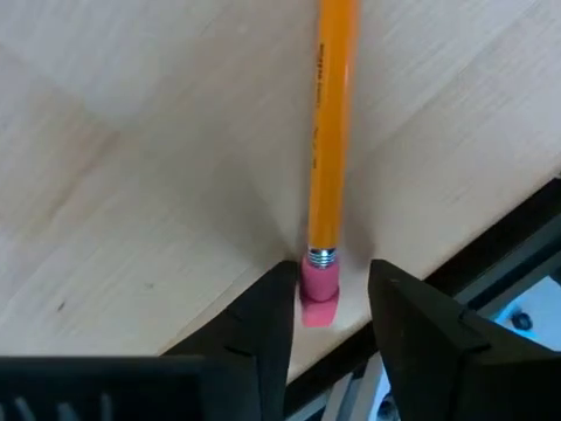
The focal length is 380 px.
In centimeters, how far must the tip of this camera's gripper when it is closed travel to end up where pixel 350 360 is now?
3.9

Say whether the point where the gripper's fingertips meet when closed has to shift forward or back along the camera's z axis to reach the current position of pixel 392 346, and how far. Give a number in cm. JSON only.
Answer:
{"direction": "back", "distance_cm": 2.4}

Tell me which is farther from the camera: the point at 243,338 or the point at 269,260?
the point at 269,260

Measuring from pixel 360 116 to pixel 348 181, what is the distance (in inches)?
0.67

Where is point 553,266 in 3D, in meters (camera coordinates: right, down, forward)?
(0.084, 0.017, 0.113)

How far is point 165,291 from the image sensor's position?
109mm

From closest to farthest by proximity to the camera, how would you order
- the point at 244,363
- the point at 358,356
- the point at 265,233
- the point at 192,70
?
the point at 244,363 < the point at 192,70 < the point at 265,233 < the point at 358,356

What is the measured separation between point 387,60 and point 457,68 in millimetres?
17

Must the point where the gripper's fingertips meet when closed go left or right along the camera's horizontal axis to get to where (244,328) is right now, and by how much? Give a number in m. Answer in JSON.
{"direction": "left", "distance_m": 0.020}

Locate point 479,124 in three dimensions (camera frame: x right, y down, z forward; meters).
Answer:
(0.049, -0.021, 0.092)

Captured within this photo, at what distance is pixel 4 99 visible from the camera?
0.263ft

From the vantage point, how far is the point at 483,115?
91 millimetres

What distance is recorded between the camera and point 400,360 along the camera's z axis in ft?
0.26

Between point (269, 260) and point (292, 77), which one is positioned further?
point (269, 260)

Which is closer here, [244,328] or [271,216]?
[244,328]

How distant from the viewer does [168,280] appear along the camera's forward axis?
0.351ft

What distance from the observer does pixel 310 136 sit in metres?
0.09

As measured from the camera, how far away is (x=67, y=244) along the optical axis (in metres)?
0.10

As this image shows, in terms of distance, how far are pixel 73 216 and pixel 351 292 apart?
0.261ft

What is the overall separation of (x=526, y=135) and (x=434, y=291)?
0.05 meters

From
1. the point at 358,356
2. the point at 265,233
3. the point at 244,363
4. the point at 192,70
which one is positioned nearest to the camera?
the point at 244,363

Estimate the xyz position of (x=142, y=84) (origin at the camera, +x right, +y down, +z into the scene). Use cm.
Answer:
(-2.9, -2.7, 8.1)

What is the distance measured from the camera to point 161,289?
0.11 meters

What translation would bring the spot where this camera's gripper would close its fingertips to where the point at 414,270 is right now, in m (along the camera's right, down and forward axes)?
(0.027, -0.002, 0.005)

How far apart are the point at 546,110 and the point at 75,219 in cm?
12.1

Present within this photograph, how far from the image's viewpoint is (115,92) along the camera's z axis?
81mm
